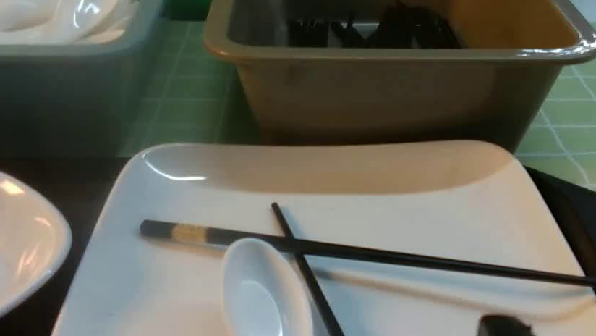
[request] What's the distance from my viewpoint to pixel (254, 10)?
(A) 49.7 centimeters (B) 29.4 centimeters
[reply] (A) 49.7 centimeters
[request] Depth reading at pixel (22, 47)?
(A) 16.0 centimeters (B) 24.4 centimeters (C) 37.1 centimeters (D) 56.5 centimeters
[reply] (C) 37.1 centimeters
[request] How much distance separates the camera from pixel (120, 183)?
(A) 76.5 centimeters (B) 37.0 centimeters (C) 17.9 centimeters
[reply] (B) 37.0 centimeters
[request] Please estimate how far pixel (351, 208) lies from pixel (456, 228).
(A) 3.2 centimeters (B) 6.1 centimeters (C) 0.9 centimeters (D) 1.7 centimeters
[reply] (B) 6.1 centimeters
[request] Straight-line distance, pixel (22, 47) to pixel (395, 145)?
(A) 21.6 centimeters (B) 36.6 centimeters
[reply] (A) 21.6 centimeters
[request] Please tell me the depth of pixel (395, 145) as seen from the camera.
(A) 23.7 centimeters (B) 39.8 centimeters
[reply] (B) 39.8 centimeters
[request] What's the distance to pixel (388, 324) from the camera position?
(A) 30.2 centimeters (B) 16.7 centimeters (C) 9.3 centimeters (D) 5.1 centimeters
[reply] (A) 30.2 centimeters
